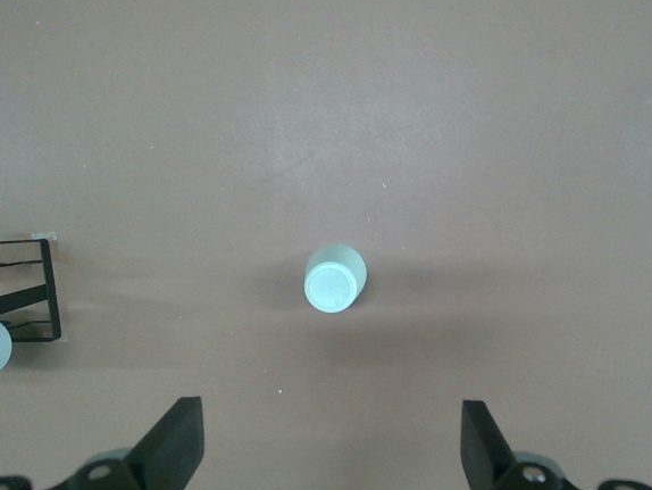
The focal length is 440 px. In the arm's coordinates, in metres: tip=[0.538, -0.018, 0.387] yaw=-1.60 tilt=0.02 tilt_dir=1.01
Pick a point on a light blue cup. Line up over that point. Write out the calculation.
Light blue cup: pixel (336, 268)
Where the gripper would land: (359, 271)
Gap right in the image ≈ -0.023 m
Gap up in the image ≈ 0.009 m
Image right, in the arm's axes = (cos(yaw), sin(yaw)) = (cos(-1.60), sin(-1.60)) = (-0.029, -1.000)
Image up, in the arm's axes = (-sin(yaw), cos(yaw)) = (1.000, -0.029)
Move = gap right × image right + gap up × image up = -0.023 × (-0.029, -1.000) + 0.009 × (1.000, -0.029) = (0.010, 0.023) m
New position = tip + move = (0.538, -0.018) + (0.010, 0.023) = (0.548, 0.005) m
Length of the move = √(0.010² + 0.023²) = 0.025 m
Lined up before moving (within 0.02 m)? 0.025 ≥ 0.02, so no
